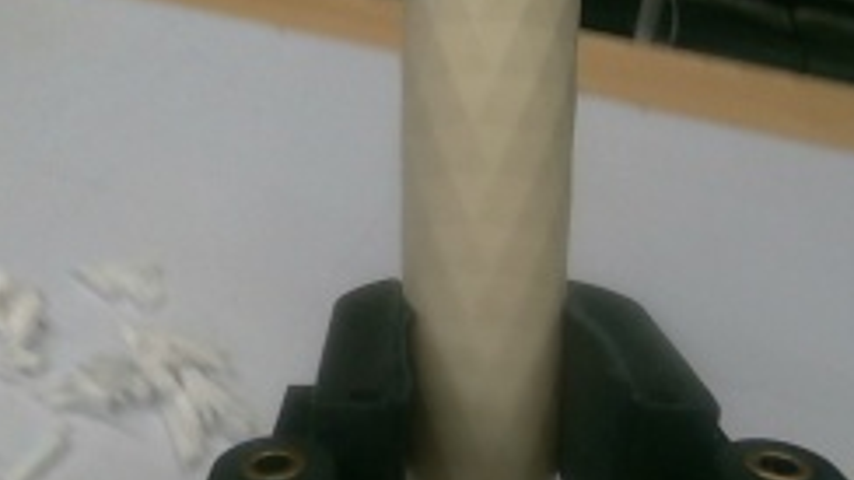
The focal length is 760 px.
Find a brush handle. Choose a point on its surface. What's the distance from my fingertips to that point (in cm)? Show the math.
Where the fingertips would meet: at (478, 384), depth ≈ 11.2 cm
Brush handle: at (484, 257), depth ≈ 9.1 cm
Ahead = object depth - fingertip depth = 9.1 - 11.2 = -2.1 cm
Right of the fingertips ≈ -0.1 cm
Down from the fingertips ≈ -1.7 cm
Total distance = √(ahead² + right² + down²) = √((-2.1)² + (-0.1)² + (-1.7)²) = 2.7 cm
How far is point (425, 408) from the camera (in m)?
0.096
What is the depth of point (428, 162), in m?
0.091
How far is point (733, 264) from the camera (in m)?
0.286
